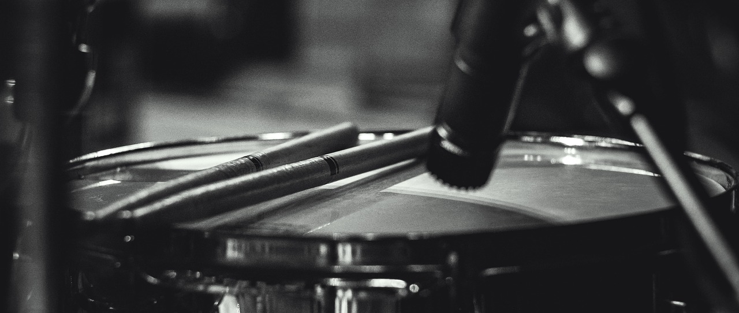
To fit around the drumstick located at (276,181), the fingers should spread 14 millimetres.
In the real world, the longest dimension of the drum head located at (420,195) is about 378 millimetres.
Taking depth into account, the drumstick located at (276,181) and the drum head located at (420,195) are 98 millimetres apart.
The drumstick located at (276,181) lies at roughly 516 millimetres from the camera.
